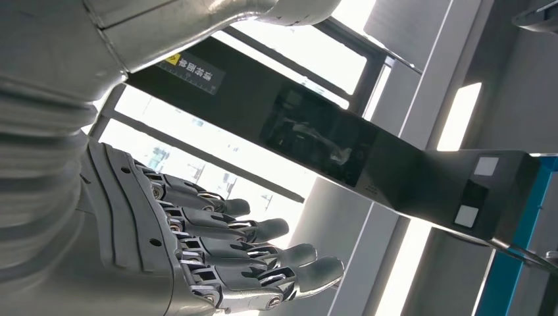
The point at (358,264) or the point at (416,30): which one is nearer the camera?
Answer: The point at (358,264)
The point at (353,247) or the point at (555,167): which one is nearer the camera?
Answer: The point at (555,167)
how far is the point at (259,170) from the point at (358,264) in real life
No need to be exact.
Answer: Roughly 1.1 m
I need to know if the point at (446,70) is closer than 1 m to the camera. Answer yes or no.
Answer: No
What distance is the point at (243,33) from the camera at? No need to be exact.
Answer: Roughly 2.5 m
